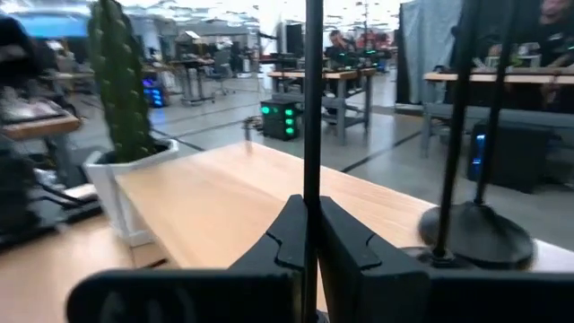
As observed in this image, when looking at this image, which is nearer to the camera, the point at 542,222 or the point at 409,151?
the point at 542,222

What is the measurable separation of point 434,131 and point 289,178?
3.175 meters

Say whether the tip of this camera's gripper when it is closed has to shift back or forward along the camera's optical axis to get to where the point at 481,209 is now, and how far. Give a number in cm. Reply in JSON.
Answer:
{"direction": "forward", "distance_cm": 8.8}

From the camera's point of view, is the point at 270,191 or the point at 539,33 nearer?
the point at 270,191

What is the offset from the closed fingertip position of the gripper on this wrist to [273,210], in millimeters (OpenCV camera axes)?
(-21, 25, 144)

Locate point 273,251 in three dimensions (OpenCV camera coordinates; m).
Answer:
(-0.003, 0.021, 0.065)

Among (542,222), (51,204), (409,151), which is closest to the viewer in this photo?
(51,204)

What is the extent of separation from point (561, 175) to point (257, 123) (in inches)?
133.17

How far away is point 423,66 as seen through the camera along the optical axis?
3900 millimetres

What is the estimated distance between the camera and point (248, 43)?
491.9 cm

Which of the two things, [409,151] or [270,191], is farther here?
[409,151]

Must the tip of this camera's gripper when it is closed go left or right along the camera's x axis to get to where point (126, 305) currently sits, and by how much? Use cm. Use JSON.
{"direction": "left", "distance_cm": 2.9}

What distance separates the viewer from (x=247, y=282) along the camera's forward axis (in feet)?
0.111

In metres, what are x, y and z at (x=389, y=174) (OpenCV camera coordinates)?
(0.933, 0.131, 2.620)

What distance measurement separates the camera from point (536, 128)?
6.951ft

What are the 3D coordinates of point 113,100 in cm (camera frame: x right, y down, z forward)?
(-24.5, -8.4, 41.0)

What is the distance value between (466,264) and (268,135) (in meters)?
3.739

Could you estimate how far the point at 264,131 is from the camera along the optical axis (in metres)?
3.919

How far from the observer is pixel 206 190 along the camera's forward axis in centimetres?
30.0

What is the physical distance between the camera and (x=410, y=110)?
4.520 meters

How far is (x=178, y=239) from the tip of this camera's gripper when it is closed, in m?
0.153

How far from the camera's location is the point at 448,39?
3605 mm

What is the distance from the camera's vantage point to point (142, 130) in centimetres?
44.4

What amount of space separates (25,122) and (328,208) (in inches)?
75.14

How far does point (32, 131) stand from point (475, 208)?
1.844 metres

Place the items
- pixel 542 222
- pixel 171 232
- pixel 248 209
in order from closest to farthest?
1. pixel 171 232
2. pixel 248 209
3. pixel 542 222

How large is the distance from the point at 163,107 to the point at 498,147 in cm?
554.1
